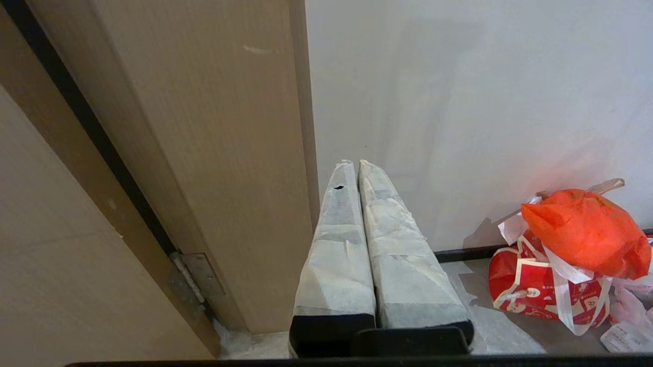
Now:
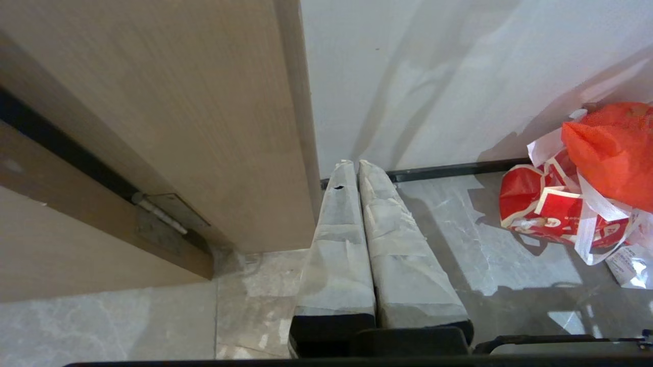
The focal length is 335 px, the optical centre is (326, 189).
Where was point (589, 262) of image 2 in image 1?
[576, 331]
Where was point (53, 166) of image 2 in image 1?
[130, 212]
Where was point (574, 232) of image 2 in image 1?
[554, 302]
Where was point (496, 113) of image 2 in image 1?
[468, 200]
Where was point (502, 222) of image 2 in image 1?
[494, 303]
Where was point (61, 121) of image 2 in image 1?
[146, 179]
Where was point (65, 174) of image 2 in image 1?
[135, 220]
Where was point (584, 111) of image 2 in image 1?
[539, 198]
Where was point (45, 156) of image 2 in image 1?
[127, 204]
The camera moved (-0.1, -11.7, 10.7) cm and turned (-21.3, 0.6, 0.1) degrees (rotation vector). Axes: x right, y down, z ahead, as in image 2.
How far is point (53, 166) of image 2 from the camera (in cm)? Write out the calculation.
Same point in image 1: (130, 212)
Lens distortion: small
Without the rotation = (130, 212) rotated by (21.3, -0.6, -0.1) degrees = (116, 84)
Disparity in y = 84 - 166 = -82 px
Pixels from centre = 84 - 189 = -105 px
Depth = (focal length × move down - pixels from centre × move ahead) / disparity = (335 × (-11.7) - (-105) × 10.7) / (-82) = (-3919.5 - (-1123.5)) / (-82) = -2796 / (-82) = 34.1 cm
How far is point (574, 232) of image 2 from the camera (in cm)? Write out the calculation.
Same point in image 1: (554, 302)
Lens distortion: small
Without the rotation = (554, 302) rotated by (21.3, -0.6, -0.1) degrees = (538, 173)
Disparity in y = 173 - 232 = -59 px
Pixels from centre = 173 - 189 = -16 px
Depth = (focal length × move down - pixels from centre × move ahead) / disparity = (335 × (-11.7) - (-16) × 10.7) / (-59) = (-3919.5 - (-171.2)) / (-59) = -3748.3 / (-59) = 63.5 cm
